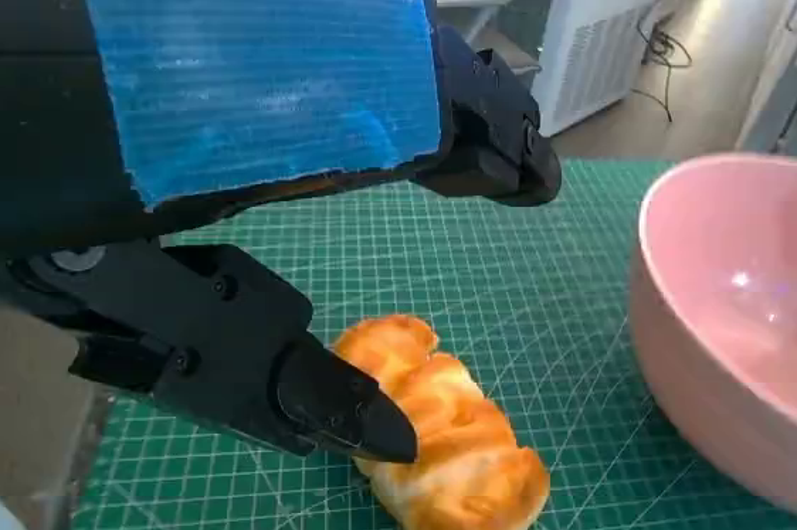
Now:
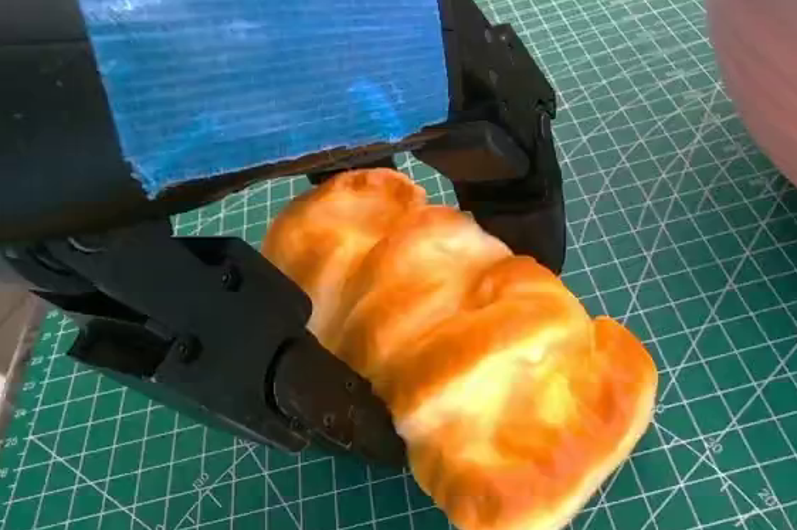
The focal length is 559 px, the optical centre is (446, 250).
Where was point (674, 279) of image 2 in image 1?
[584, 449]
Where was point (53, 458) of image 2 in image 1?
[129, 502]
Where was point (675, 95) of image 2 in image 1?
[598, 320]
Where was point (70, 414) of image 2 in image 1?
[143, 469]
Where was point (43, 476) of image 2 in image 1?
[121, 515]
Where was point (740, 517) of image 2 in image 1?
out of view
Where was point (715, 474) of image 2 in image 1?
out of view
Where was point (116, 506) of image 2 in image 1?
out of view
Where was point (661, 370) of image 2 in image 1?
[570, 508]
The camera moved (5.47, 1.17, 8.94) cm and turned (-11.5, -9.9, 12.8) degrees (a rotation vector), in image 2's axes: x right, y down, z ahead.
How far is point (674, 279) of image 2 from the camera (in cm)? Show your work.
In image 1: (584, 449)
Lens distortion: small
With the camera's turn undone = (584, 449) rotated by (11.5, 9.9, -12.8) degrees = (713, 292)
Disparity in x = 713 - 674 = 39 px
Pixels from centre = 713 - 446 = 267 px
Depth = (focal length * move right - pixels from centre * move ahead) / disparity = (559 * 5.47 - 267 * 8.94) / 39 = (3057.73 - 2386.98) / 39 = 670.75 / 39 = 17.2 cm
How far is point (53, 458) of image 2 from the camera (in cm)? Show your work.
In image 1: (129, 502)
Lens distortion: small
With the camera's turn undone = (129, 502) rotated by (11.5, 9.9, -12.8) degrees = (305, 410)
Disparity in x = 305 - 53 = 252 px
Pixels from centre = 305 - 446 = -141 px
Depth = (focal length * move right - pixels from centre * move ahead) / disparity = (559 * 5.47 - (-141) * 8.94) / 252 = (3057.73 - (-1260.54)) / 252 = 4318.27 / 252 = 17.1 cm
